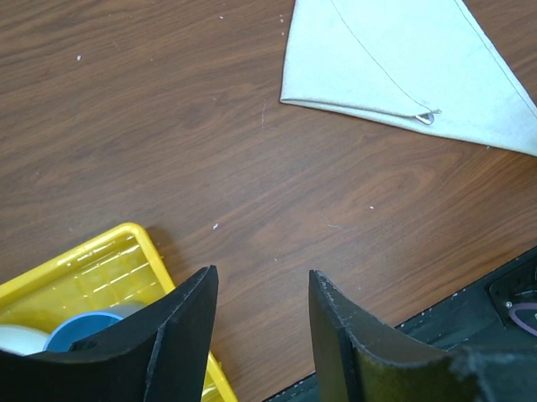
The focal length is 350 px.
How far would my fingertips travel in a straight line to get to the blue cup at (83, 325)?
About 261mm
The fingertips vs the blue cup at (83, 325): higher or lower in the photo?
Higher
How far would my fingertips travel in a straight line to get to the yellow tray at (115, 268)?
About 337mm
